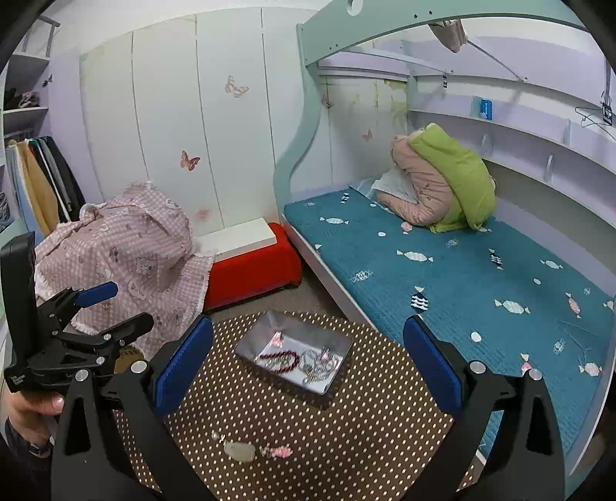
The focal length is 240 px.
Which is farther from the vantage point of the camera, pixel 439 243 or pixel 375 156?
pixel 375 156

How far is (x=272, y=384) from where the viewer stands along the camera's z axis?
306 mm

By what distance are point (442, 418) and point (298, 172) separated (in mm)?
1496

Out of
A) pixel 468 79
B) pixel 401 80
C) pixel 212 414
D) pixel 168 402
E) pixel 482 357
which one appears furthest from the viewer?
pixel 401 80

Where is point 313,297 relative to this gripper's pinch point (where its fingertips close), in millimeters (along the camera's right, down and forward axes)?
(35, 247, 1304)

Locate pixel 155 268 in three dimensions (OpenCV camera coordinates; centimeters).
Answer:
(-65.5, 7.4, 87.3)

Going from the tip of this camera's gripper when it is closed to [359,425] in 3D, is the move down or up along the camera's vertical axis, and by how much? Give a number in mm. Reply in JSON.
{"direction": "down", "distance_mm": 195}

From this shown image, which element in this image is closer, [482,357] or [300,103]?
[482,357]

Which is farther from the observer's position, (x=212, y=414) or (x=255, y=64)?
(x=255, y=64)

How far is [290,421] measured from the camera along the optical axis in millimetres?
265

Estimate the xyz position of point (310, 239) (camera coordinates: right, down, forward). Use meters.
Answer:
(0.016, -0.061, 1.214)

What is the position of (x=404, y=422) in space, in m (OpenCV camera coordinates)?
(0.131, 0.231, 0.238)

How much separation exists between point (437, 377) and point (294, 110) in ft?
5.011

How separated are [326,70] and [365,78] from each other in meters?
0.322

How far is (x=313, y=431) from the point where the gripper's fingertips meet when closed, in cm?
23.5

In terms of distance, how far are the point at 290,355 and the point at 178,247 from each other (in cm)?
101.9

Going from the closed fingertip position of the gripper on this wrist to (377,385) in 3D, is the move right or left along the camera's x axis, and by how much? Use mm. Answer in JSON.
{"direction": "right", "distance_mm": 101}

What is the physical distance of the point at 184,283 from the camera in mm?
1128

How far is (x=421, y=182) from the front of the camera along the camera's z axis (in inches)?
43.50

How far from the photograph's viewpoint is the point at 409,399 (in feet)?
0.878

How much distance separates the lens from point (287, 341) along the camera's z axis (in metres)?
0.308

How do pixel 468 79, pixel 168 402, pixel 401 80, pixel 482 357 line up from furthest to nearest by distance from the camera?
pixel 401 80
pixel 468 79
pixel 482 357
pixel 168 402

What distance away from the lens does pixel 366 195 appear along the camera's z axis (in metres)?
1.561

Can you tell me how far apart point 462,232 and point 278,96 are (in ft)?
4.326

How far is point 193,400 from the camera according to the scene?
0.287m

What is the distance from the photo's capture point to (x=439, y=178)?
40.36 inches

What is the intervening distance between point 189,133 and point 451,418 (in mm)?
1554
